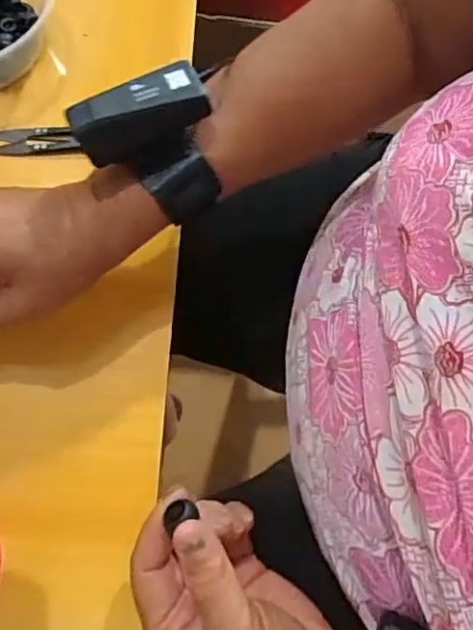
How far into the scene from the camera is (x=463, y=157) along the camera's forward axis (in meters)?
0.224

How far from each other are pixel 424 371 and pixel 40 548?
236mm

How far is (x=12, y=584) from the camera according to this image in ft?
1.132

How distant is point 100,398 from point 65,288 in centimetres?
8.8

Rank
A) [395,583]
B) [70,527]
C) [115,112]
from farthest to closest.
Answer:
[70,527] → [395,583] → [115,112]

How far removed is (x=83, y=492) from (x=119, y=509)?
23 mm

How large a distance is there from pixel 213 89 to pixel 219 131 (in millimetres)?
27

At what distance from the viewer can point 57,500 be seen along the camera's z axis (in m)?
0.359

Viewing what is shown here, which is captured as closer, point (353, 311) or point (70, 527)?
point (353, 311)

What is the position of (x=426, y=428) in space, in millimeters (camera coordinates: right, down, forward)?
(75, 42, 248)

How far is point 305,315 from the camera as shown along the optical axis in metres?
0.366

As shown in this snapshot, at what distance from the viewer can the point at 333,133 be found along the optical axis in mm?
333

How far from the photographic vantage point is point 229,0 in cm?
90.7

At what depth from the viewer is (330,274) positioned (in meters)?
0.350

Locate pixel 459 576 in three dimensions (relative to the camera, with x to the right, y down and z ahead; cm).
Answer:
(8.1, 9.1, 23.9)

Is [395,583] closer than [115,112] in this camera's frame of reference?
No

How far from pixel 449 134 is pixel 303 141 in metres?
0.114

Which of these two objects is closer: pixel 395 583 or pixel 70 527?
pixel 395 583

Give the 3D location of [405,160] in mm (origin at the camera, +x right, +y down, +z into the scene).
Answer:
(73, -68, 248)

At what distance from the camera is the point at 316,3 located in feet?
1.003

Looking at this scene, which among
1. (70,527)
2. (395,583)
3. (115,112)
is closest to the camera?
(115,112)

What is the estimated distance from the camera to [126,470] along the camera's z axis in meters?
0.365

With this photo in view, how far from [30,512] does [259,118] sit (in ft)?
0.846
